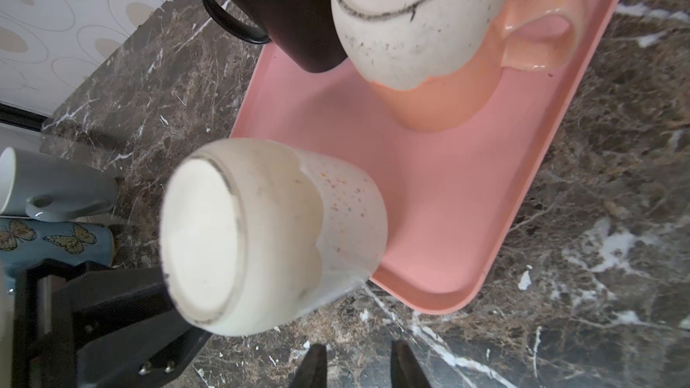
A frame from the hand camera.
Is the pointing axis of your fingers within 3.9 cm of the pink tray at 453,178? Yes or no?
no
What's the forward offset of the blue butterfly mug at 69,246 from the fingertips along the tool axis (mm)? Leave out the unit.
222
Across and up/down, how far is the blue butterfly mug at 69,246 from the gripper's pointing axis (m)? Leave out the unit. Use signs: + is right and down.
[-0.374, 0.106]
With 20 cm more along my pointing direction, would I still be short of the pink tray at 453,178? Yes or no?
no
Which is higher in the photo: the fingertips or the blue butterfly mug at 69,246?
the blue butterfly mug at 69,246
